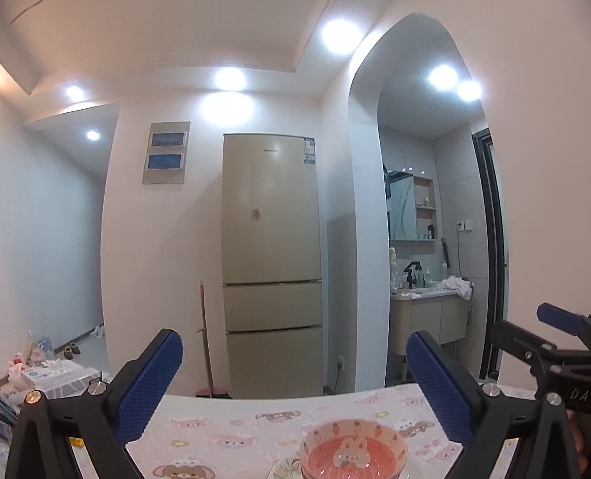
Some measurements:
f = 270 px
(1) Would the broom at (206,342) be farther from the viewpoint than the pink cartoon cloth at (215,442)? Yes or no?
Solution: yes
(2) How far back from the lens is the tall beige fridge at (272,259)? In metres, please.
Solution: ~1.361 m
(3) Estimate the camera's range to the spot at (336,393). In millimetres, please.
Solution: ~1719 mm
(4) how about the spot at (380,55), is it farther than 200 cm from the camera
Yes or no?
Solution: no
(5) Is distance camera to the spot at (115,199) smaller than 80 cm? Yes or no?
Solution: no
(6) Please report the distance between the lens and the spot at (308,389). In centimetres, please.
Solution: ~133.5 cm
